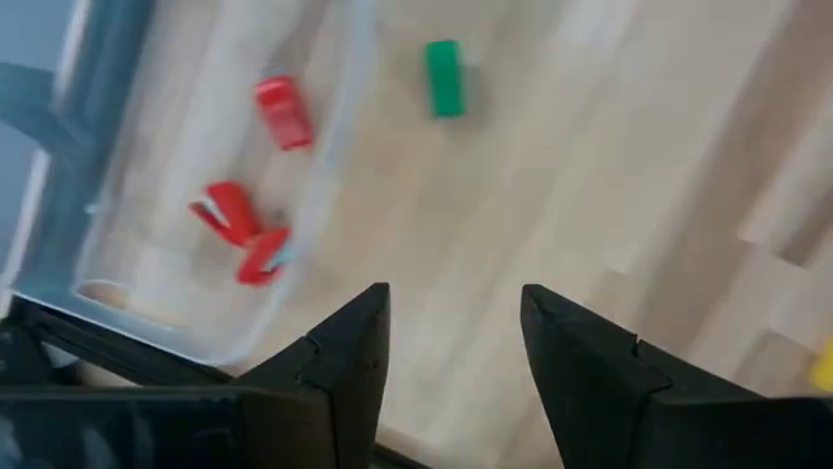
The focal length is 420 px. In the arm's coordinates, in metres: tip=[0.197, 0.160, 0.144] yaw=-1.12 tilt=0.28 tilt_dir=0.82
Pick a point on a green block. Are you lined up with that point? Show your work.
Green block: at (444, 65)
Spot straight below the gripper: (462, 249)
Gap right in the picture ≈ -0.009 m
Gap up in the picture ≈ 0.098 m
Picture right, in the arm's axes = (cos(yaw), sin(yaw)) = (cos(-1.12), sin(-1.12)) = (0.436, -0.900)
Picture up, in the arm's axes = (-sin(yaw), cos(yaw)) = (0.900, 0.436)
Move = gap right × picture right + gap up × picture up = -0.009 × (0.436, -0.900) + 0.098 × (0.900, 0.436) = (0.084, 0.051) m
Target = tip + move = (0.197, 0.160) + (0.084, 0.051) = (0.281, 0.211) m
Length of the move = √(0.084² + 0.051²) = 0.098 m
Lined up (within 0.02 m)? 0.098 ≥ 0.02, so no
